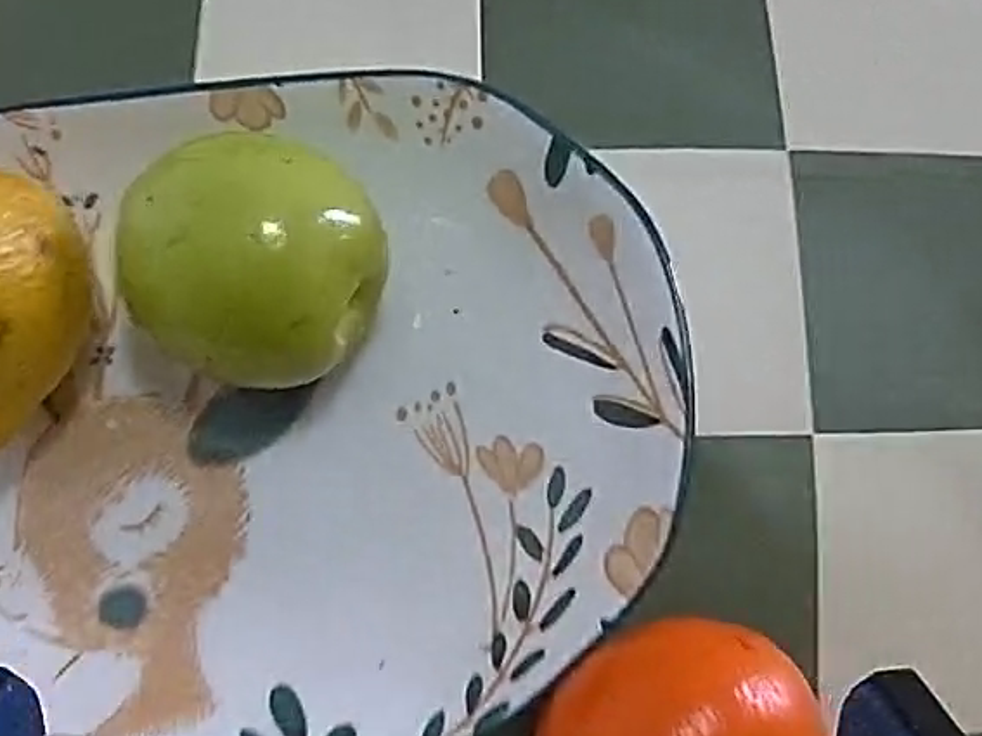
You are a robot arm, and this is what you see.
The floral oval plate at pixel (376, 561) is bigger than the green apple at pixel (255, 258) in real life: true or false?
=> true
Would it be wrong to call the floral oval plate at pixel (376, 561) the smaller one compared with the green apple at pixel (255, 258)?
=> yes
